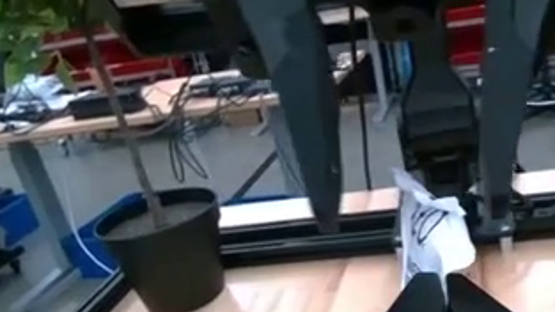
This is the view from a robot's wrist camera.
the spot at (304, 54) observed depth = 5 inches
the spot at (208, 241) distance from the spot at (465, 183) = 10 inches
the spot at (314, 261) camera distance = 24 inches
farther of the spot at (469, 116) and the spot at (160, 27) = The spot at (469, 116)
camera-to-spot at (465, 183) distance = 22 inches
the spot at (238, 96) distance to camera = 78 inches
